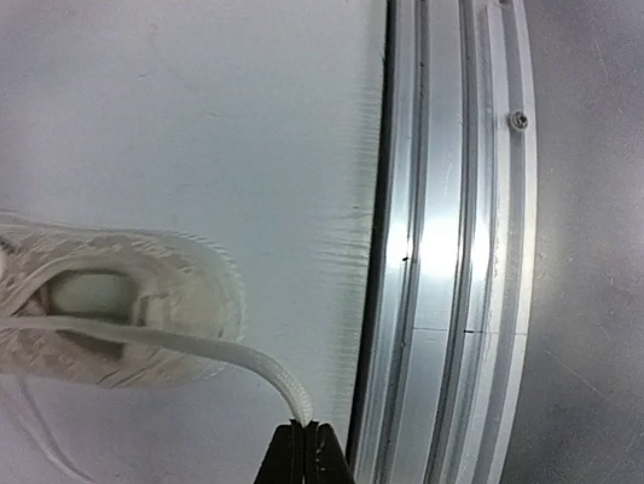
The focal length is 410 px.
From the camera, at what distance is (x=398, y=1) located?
0.230 m

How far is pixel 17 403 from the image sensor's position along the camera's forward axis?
8.14 inches

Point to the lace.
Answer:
(174,340)

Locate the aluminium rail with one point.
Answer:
(452, 248)

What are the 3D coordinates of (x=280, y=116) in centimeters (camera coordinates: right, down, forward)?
(-2.3, -7.1, 22.6)

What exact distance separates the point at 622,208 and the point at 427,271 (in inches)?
5.65

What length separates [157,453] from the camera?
0.210m

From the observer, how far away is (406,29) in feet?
0.731

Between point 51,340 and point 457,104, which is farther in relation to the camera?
point 457,104

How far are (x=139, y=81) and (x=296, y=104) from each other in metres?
0.100

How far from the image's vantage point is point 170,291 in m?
0.152

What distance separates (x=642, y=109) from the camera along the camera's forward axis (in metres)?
0.222

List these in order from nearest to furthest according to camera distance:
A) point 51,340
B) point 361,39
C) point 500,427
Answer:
point 51,340 < point 500,427 < point 361,39

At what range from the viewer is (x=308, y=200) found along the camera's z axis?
22.4 cm

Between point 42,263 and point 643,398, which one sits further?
point 643,398

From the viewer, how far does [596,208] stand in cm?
21.6

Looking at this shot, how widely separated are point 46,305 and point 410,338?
0.579 feet

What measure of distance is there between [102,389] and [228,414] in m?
0.079

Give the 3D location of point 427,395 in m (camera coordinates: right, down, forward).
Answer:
(0.057, 0.083, 0.208)
